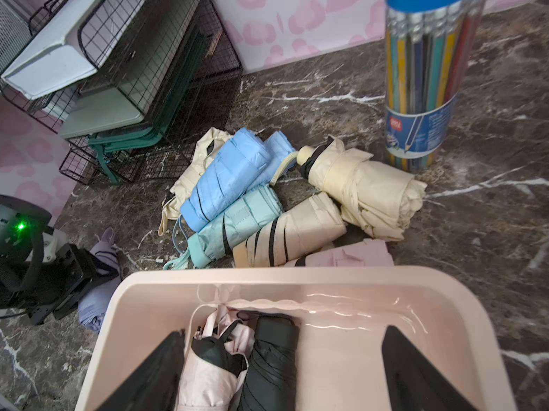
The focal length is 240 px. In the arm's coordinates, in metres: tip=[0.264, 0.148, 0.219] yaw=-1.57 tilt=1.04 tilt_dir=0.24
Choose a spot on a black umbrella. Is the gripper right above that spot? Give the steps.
Black umbrella: at (271, 363)
Going straight down, the gripper lands at: (347, 355)
Offset right in the picture ≈ -0.075 m
Offset up in the picture ≈ -0.008 m
Picture right, in the arm's axes = (cos(yaw), sin(yaw)) = (cos(-1.57), sin(-1.57)) = (0.001, -1.000)
Picture up, in the arm's axes = (-sin(yaw), cos(yaw)) = (1.000, 0.001)
Move = offset right * picture right + offset up * picture up = -0.075 * (0.001, -1.000) + (-0.008) * (1.000, 0.001) = (-0.008, 0.075) m
Target = tip + move = (0.264, 0.148) + (-0.008, 0.075) = (0.256, 0.223) m
Length of the move = sqrt((-0.008)^2 + 0.075^2) = 0.075 m
Lined up (within 0.02 m)? 0.075 >= 0.02, so no
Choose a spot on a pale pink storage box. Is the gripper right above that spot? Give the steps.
Pale pink storage box: at (264, 274)
Going straight down, the gripper lands at: (347, 355)
Offset right in the picture ≈ -0.037 m
Offset up in the picture ≈ 0.048 m
Picture right, in the arm's axes = (cos(yaw), sin(yaw)) = (cos(-1.57), sin(-1.57)) = (0.001, -1.000)
Picture up, in the arm's axes = (-sin(yaw), cos(yaw)) = (1.000, 0.001)
Move = offset right * picture right + offset up * picture up = -0.037 * (0.001, -1.000) + 0.048 * (1.000, 0.001) = (0.048, 0.037) m
Target = tip + move = (0.264, 0.148) + (0.048, 0.037) = (0.312, 0.185) m
Length of the move = sqrt(0.048^2 + 0.037^2) = 0.061 m
Lined up (within 0.02 m)? 0.061 >= 0.02, so no
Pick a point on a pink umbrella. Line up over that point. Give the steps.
Pink umbrella: at (209, 381)
Going straight down, the gripper lands at: (347, 355)
Offset right in the picture ≈ -0.129 m
Offset up in the picture ≈ -0.023 m
Picture right, in the arm's axes = (cos(yaw), sin(yaw)) = (cos(-1.57), sin(-1.57)) = (0.001, -1.000)
Picture up, in the arm's axes = (-sin(yaw), cos(yaw)) = (1.000, 0.001)
Move = offset right * picture right + offset up * picture up = -0.129 * (0.001, -1.000) + (-0.023) * (1.000, 0.001) = (-0.023, 0.129) m
Target = tip + move = (0.264, 0.148) + (-0.023, 0.129) = (0.241, 0.277) m
Length of the move = sqrt((-0.023)^2 + 0.129^2) = 0.131 m
Already lined up (within 0.02 m)? 0.131 >= 0.02, so no
